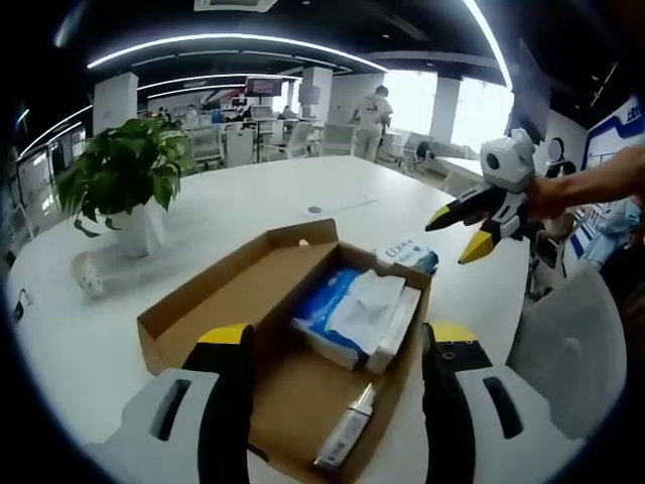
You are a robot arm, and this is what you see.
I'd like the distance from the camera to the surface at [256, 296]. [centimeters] 25 centimeters.
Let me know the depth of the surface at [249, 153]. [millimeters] 2868 millimeters.
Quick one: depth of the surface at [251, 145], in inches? 112 inches.
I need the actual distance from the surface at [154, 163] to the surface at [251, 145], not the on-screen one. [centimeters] 289 centimeters.
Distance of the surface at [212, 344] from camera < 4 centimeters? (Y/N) N.
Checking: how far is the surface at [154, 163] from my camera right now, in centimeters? 32 centimeters.
